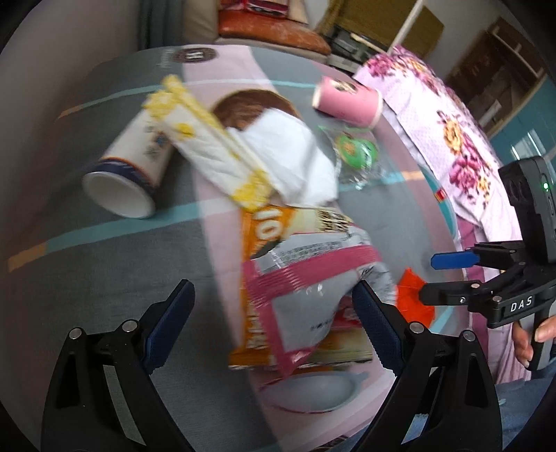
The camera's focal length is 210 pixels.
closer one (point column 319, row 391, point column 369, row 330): point column 369, row 330
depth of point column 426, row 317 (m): 0.155
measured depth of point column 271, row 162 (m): 0.178
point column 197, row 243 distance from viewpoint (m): 0.155
